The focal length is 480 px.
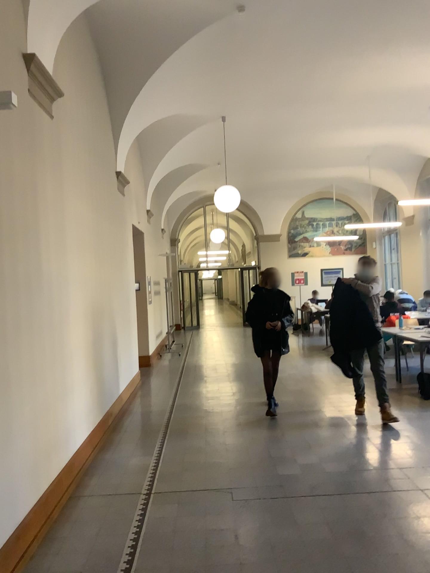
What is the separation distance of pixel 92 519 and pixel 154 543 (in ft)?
1.92

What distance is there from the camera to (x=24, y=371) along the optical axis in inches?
118

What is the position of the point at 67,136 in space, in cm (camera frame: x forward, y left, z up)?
(430, 133, 130)

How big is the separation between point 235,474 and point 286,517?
0.81 meters

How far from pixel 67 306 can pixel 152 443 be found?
1.73 meters

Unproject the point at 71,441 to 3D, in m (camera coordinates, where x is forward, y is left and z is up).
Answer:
(3.99, 1.19, -1.35)

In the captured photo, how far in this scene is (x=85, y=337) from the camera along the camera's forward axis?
15.0ft

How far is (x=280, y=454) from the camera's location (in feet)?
14.2

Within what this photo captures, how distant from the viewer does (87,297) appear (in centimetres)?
473

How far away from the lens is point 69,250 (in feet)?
13.5

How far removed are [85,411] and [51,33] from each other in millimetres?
3244

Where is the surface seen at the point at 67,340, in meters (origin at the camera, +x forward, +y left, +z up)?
(3.94, 1.22, -0.50)

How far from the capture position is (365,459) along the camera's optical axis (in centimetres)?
412

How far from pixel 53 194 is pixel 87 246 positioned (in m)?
1.11

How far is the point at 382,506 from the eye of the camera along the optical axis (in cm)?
330

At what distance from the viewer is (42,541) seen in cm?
304

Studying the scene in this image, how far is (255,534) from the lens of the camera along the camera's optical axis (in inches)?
118
